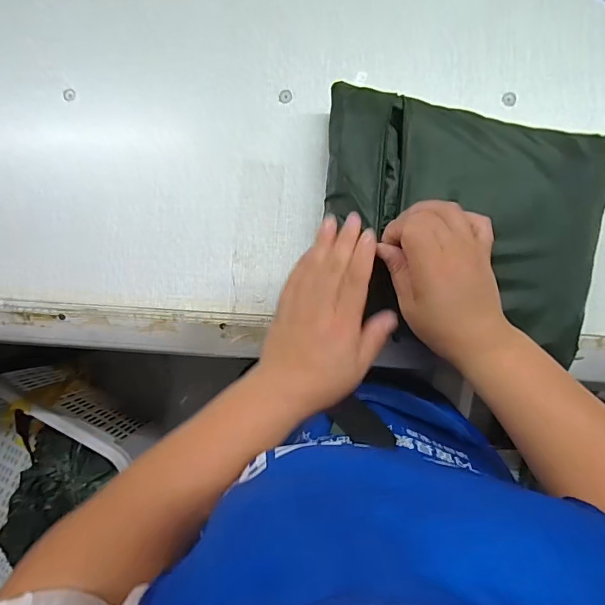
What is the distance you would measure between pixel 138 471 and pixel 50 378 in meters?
1.029

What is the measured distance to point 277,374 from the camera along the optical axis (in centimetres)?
32.8

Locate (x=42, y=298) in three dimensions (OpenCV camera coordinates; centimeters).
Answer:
(-30.3, -0.5, 47.8)

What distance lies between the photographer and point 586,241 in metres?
0.422

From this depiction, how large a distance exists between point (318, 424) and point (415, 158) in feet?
0.841

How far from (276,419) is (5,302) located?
0.374 meters

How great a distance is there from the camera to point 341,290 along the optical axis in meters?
0.339

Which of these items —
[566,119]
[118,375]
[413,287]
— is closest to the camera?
[413,287]

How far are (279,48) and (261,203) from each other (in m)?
0.175

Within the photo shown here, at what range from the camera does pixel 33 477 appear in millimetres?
1233

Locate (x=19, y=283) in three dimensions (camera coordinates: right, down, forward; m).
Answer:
(-0.332, -0.022, 0.479)

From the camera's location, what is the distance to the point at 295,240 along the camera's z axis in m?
0.471

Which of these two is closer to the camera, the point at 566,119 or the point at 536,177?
the point at 536,177

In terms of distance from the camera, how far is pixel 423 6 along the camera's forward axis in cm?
46.4

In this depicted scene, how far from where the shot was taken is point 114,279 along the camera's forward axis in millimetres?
473

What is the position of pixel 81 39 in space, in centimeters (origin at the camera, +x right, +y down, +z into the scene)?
(-25.9, -30.8, 47.8)

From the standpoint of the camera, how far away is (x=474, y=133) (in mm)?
406

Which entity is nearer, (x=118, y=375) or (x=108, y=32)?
(x=108, y=32)

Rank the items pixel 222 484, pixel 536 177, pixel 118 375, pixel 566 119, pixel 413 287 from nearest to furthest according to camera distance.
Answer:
1. pixel 222 484
2. pixel 413 287
3. pixel 536 177
4. pixel 566 119
5. pixel 118 375

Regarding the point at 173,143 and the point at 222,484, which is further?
the point at 173,143

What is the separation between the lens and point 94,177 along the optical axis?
0.476 metres

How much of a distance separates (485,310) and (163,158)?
37.0cm

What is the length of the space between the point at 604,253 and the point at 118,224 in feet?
1.728
